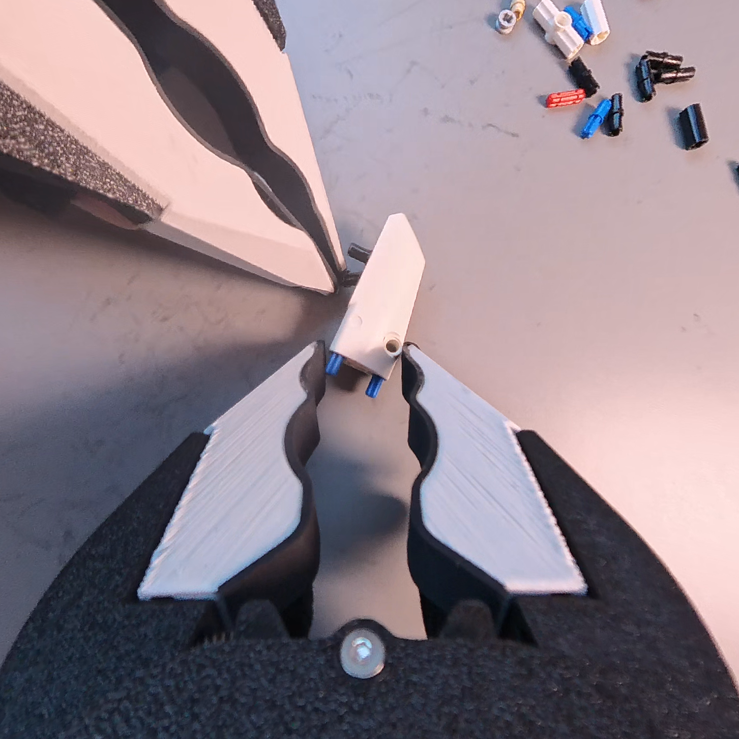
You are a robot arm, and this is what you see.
How far back from the lens is the surface at <496, 22>? A rough figure will do.
about 7 inches
Say the depth of the surface at <409, 2>. A rough figure will do.
about 7 inches
Could you work out the distance between the surface at <333, 437> and the surface at <58, 597>? A rough figure will do.
about 4 inches
